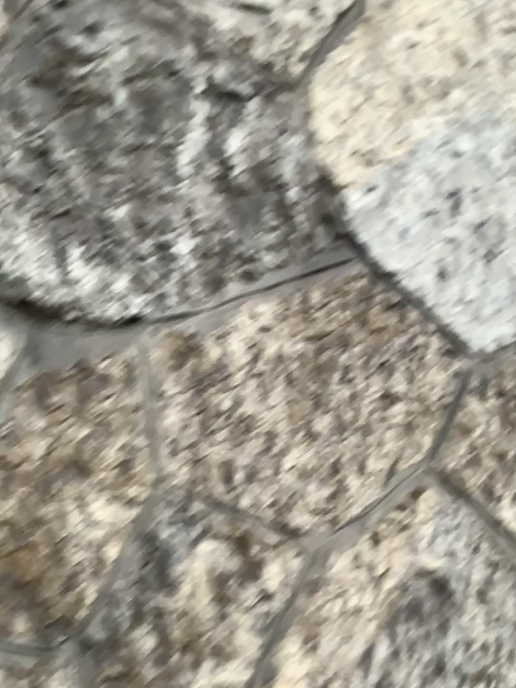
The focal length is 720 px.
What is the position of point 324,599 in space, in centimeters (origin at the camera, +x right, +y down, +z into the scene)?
(10, 37, 105)

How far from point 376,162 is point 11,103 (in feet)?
1.59

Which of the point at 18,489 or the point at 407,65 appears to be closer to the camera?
the point at 18,489

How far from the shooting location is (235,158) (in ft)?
3.18

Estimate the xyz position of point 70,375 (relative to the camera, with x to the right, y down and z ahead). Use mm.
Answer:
(-241, 40, 940)

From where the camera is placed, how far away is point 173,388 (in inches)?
38.3

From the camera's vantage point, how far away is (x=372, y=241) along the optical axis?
3.36ft

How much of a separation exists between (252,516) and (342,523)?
0.44ft

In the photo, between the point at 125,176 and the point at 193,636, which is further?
the point at 193,636

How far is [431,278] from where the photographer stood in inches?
41.1

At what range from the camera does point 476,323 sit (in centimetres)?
107

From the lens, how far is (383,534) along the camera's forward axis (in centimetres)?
106

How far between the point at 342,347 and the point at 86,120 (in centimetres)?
45

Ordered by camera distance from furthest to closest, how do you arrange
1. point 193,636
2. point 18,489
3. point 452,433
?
point 452,433 > point 193,636 > point 18,489

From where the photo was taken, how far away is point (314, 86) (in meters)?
0.99

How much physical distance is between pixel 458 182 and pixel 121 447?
607 millimetres

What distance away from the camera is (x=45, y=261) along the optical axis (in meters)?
0.92

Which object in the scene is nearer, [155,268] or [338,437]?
[155,268]

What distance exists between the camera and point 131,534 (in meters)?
0.97

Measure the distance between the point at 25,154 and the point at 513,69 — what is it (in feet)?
2.30

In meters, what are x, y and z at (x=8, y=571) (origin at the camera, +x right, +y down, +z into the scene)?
(-0.32, 0.29, 0.94)

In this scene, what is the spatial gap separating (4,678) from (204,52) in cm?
85

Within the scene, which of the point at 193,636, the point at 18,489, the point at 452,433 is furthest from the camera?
the point at 452,433
